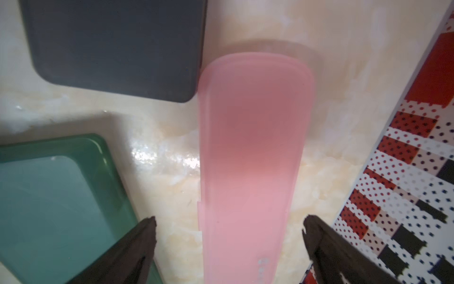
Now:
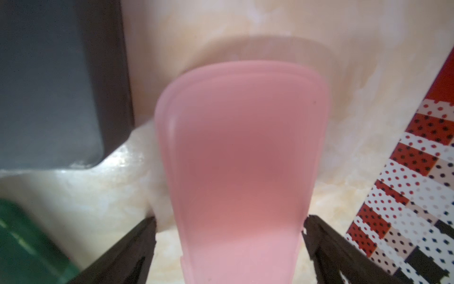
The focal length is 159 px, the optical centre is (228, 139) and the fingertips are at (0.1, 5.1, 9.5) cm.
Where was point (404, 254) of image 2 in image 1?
[391, 232]
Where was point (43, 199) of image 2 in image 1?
[122, 139]
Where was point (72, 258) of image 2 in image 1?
[129, 194]
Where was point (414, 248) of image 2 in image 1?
[399, 226]
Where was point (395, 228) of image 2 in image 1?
[384, 210]
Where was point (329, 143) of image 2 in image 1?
[330, 120]
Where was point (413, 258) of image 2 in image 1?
[398, 235]
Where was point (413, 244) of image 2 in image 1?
[398, 222]
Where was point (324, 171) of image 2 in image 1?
[325, 144]
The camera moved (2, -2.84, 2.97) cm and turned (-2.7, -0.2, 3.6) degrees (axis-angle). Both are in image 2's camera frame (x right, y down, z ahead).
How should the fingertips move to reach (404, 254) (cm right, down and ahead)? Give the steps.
In image 1: (391, 232)
Lens distortion: small
Without the rotation = (391, 232) rotated by (2.7, 0.2, -3.6) degrees = (393, 212)
Parallax in y = 212 - 254 = -42 px
Pixels from centre = 212 - 139 = 73 px
Depth = (focal length * move down - pixels from centre * move ahead) / parallax = (159 * (-2.84) - 73 * 2.97) / (-42) = (-451.56 - 216.81) / (-42) = -668.37 / (-42) = 15.9 cm
Right of the camera ≈ 17.6 cm
Down from the camera ≈ 10.7 cm
Offset = (right, down, depth) - fingertips = (17.6, 10.7, 15.9) - (0.1, 5.1, 9.5) = (17.5, 5.6, 6.4) cm
Between the fingers? no
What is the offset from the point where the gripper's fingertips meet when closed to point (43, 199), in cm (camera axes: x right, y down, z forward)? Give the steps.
In image 1: (122, 139)
Lens distortion: small
Without the rotation = (122, 139) rotated by (2.7, 0.2, -3.6) degrees = (123, 138)
Parallax in x = 123 - 43 = 80 px
Pixels from centre = 123 - 228 = -105 px
Depth = (focal length * move right - pixels from centre * move ahead) / parallax = (159 * 2 - (-105) * 2.97) / 80 = (318 - (-311.85)) / 80 = 629.85 / 80 = 7.9 cm
Right of the camera ≈ -9.2 cm
Down from the camera ≈ 2.8 cm
Offset = (right, down, depth) - fingertips = (-9.2, 2.8, 7.9) - (0.1, 5.1, 9.5) = (-9.3, -2.3, -1.6) cm
Between the fingers? no
